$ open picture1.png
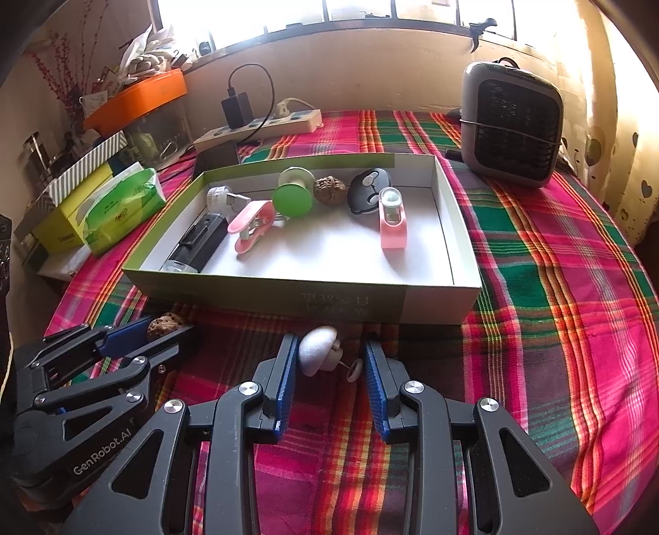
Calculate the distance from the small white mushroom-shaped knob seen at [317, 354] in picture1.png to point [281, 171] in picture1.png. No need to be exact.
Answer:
19cm.
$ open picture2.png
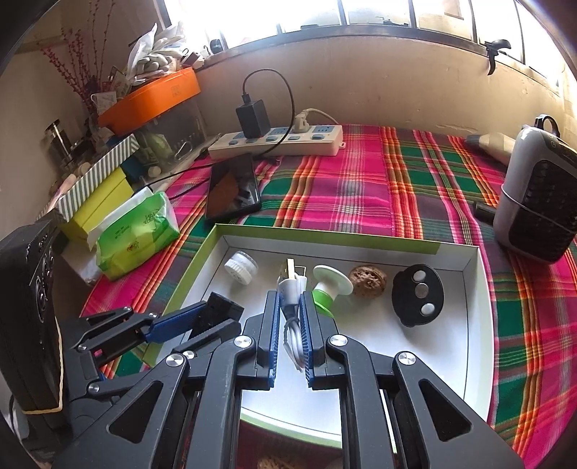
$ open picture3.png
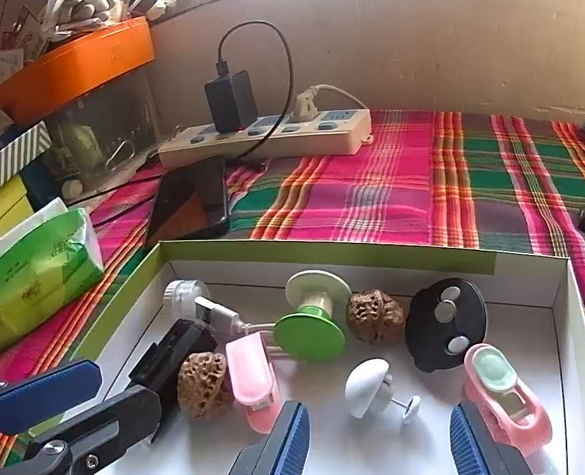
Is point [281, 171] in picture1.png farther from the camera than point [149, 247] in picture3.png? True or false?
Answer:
False.
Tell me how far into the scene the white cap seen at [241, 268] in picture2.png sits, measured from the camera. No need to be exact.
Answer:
18cm.
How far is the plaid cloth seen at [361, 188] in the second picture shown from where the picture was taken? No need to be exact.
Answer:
25cm.
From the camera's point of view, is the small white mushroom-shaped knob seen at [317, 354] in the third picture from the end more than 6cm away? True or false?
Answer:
True.
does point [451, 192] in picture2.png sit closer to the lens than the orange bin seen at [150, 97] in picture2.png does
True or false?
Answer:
True.
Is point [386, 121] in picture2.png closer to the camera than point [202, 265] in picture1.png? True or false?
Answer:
False.
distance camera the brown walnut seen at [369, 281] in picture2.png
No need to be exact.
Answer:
15cm.
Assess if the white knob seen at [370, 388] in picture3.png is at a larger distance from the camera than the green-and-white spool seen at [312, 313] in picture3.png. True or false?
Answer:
False.
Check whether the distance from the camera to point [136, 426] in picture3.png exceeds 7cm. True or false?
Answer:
True.
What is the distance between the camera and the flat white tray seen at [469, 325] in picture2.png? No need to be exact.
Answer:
12cm.
